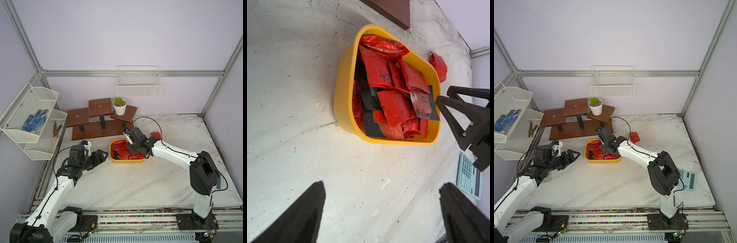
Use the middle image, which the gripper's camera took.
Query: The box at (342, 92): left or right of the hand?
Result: left
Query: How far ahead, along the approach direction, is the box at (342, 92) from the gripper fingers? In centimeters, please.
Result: 12.2 centimeters
